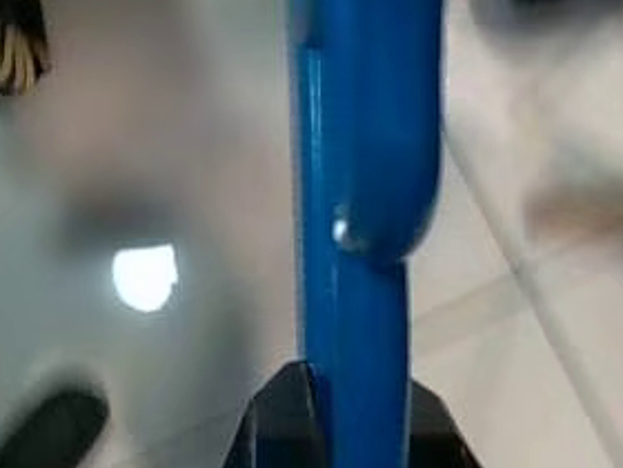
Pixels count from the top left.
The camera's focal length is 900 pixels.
Looking at the spot at pixel column 299, row 451 and the spot at pixel column 165, row 397, what sits nearer the lens is the spot at pixel column 299, row 451.
The camera depth at the spot at pixel column 116, row 388 is 71.1cm.
Of the spot at pixel column 544, row 371 and the spot at pixel column 423, row 444, the camera is closer to the spot at pixel column 423, row 444.
The camera is separated from the spot at pixel column 437, row 317 by 70.4cm.
